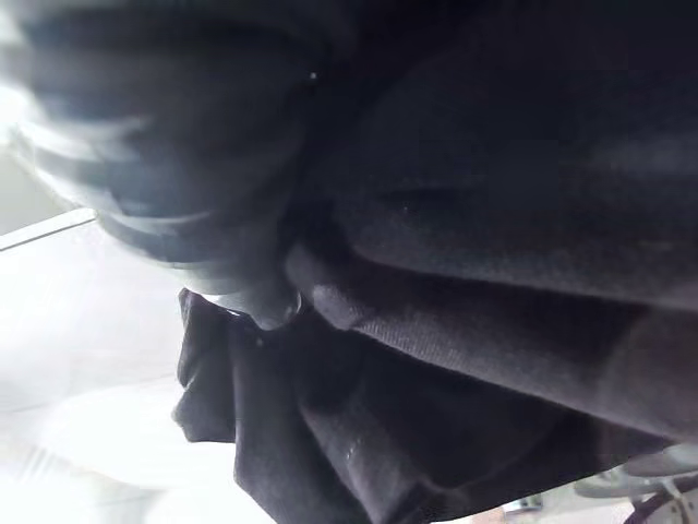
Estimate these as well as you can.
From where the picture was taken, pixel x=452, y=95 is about 2 inches away.
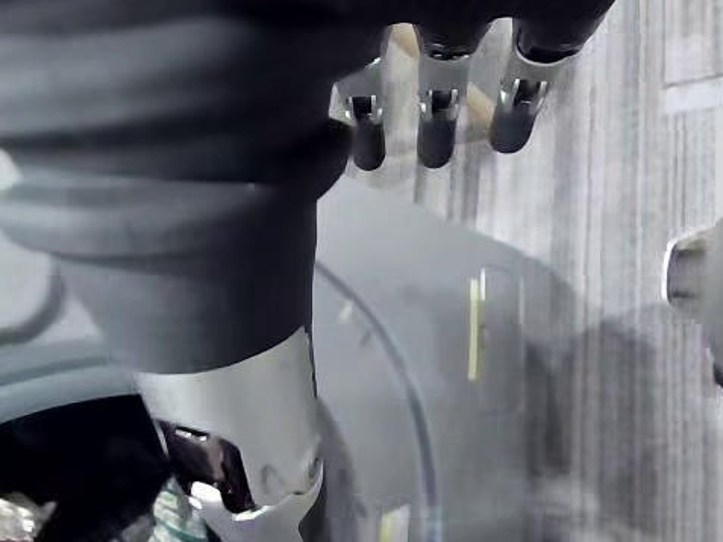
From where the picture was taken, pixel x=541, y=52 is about 4 inches away.
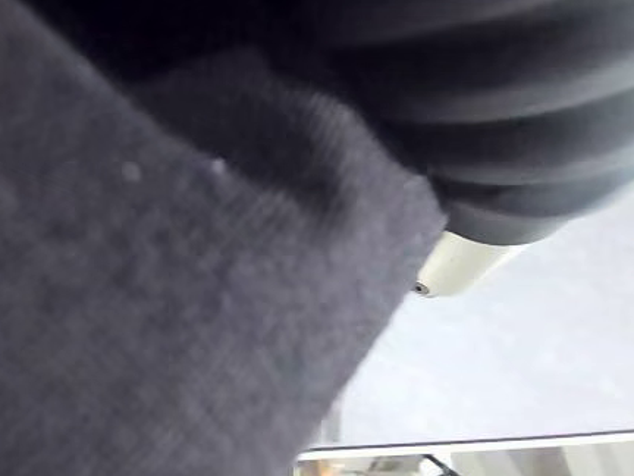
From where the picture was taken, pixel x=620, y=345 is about 29 inches away.
